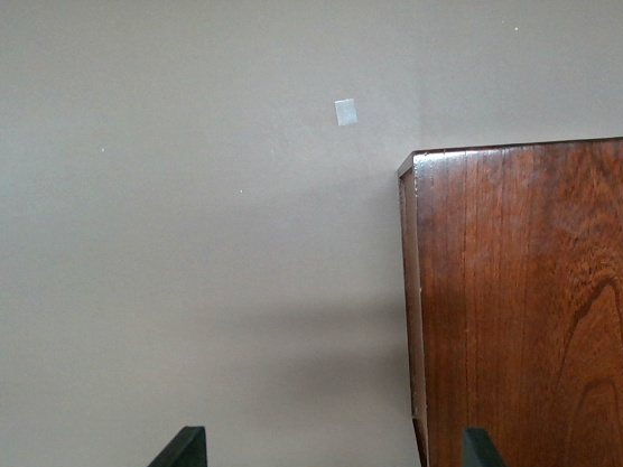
Laterally, the box at (565, 325) lies away from the gripper tips by 182 mm right.
The fingertips would draw even with the box at (565, 325) after a forward move of 203 mm.
